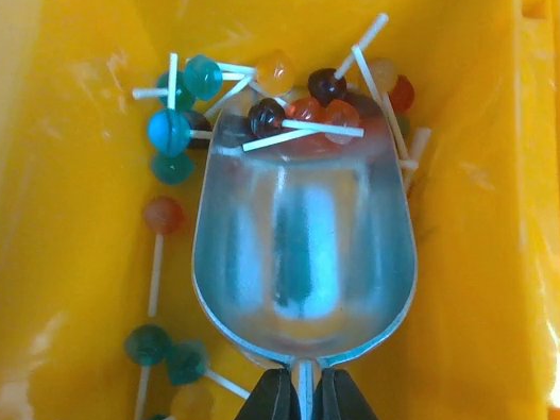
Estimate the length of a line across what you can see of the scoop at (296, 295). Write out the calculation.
True size: about 5.4 cm
Edge pixels: (198, 295), (411, 295)
Apparent size = 411 - 198 = 213 px
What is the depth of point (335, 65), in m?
0.141
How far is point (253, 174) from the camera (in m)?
0.131
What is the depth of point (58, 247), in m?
0.105
